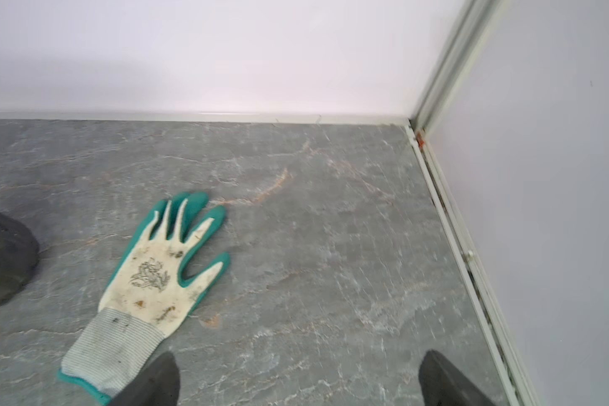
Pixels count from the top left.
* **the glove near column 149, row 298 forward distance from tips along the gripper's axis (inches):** 6.6
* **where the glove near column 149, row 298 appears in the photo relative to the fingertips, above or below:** above
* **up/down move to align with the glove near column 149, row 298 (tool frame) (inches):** 4.9 down
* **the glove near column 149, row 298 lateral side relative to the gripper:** left
